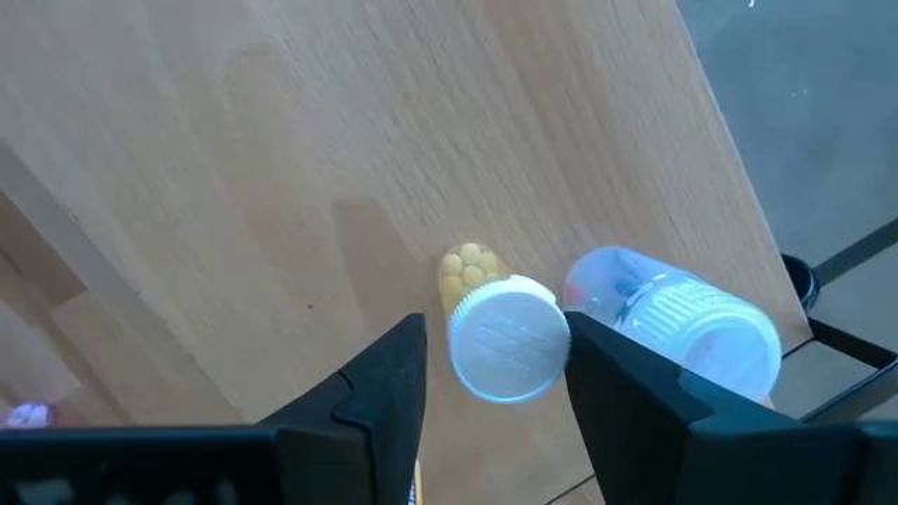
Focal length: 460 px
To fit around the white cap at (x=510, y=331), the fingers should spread 25 millimetres.
